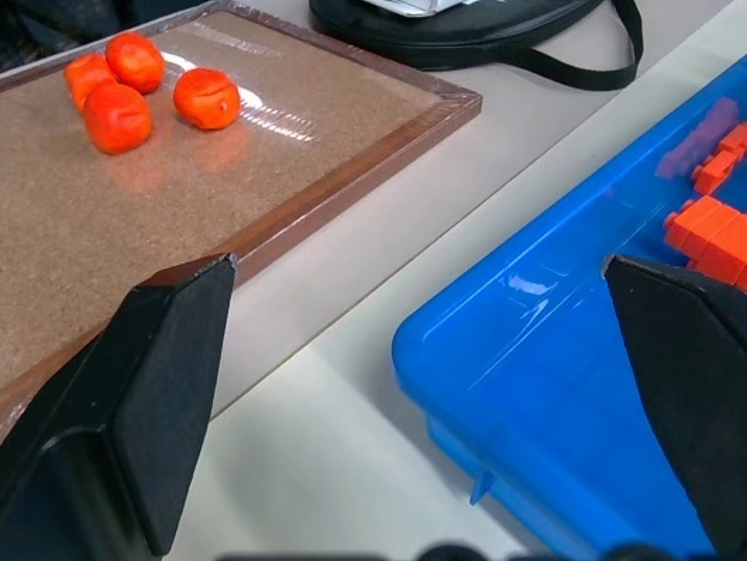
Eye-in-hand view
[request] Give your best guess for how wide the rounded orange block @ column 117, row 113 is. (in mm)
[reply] 39
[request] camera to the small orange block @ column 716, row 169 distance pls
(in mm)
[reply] 286
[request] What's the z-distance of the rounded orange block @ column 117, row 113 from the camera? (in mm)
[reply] 329
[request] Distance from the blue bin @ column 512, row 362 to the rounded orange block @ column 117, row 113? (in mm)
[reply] 264
